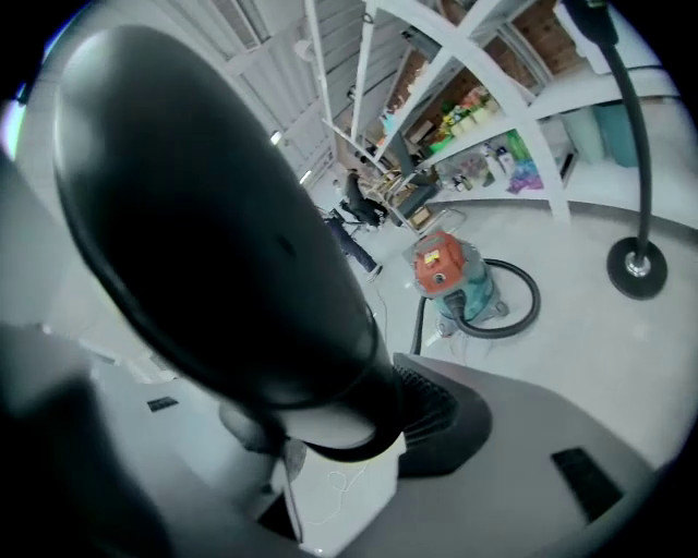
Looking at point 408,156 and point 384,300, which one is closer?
point 408,156

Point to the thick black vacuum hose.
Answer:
[534,298]

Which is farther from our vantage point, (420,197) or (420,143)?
(420,143)

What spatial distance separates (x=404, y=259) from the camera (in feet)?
5.974

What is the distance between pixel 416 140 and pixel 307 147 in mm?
3759

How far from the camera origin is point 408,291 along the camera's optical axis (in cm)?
136.5

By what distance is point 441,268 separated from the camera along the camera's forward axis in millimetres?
578

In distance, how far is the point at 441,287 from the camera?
1.942 feet

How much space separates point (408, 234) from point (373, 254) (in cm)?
81.5

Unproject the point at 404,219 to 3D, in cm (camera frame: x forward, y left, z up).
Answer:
(132.4, -44.5, 47.7)

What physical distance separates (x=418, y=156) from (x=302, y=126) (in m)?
2.973

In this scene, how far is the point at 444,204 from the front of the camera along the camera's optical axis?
1792 millimetres

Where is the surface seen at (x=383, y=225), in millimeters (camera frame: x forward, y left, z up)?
(3778, -753, 1204)

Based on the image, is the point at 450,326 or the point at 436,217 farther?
the point at 436,217

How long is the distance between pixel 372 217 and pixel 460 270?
127.84 inches

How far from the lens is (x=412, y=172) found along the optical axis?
3.745ft

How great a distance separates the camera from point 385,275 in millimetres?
1934

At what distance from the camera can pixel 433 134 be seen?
1.317 metres
